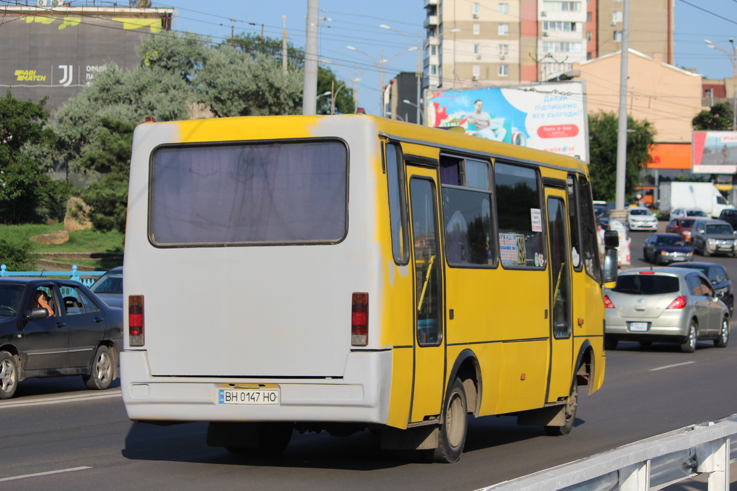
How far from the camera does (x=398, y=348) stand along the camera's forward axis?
7.48 m

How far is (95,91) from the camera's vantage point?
55.7 metres

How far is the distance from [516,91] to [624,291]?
27.5 metres

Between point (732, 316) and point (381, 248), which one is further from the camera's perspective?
point (732, 316)

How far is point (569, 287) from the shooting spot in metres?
10.6

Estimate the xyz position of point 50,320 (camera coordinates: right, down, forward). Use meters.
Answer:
(-4.33, 1.03, 14.00)

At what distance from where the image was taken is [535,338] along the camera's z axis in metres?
9.84

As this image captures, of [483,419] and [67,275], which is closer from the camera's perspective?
[483,419]

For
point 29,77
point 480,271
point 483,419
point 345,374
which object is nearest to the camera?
point 345,374

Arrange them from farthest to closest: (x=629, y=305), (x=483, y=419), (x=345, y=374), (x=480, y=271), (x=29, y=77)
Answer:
(x=29, y=77) → (x=629, y=305) → (x=483, y=419) → (x=480, y=271) → (x=345, y=374)

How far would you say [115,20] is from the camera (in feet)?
230

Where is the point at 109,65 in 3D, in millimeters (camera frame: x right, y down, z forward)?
(-14419, -9983, 57094)

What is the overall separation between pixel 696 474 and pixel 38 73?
7022 cm

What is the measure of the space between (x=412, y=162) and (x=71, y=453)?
13.1ft

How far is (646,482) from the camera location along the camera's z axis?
5.45 m

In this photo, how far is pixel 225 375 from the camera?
7676 millimetres

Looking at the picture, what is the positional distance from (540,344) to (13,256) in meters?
22.9

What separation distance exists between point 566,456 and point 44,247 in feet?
111

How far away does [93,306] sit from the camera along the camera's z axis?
49.7ft

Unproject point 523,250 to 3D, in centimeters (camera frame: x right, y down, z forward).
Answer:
(148, 5, 979)

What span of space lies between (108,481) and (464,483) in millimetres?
2664

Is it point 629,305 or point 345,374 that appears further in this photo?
point 629,305

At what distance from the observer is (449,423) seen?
8469mm
